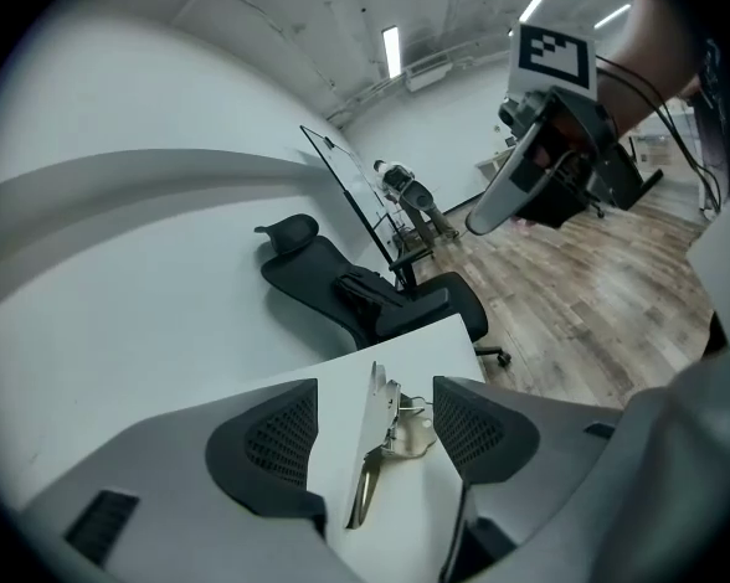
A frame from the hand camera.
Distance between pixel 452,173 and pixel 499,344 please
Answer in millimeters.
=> approximately 4337 millimeters
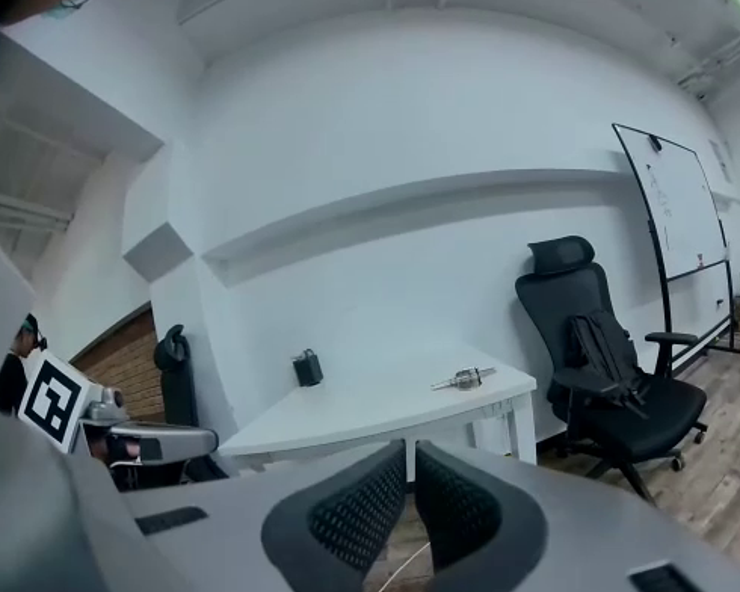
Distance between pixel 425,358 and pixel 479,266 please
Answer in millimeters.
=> approximately 535 millimeters
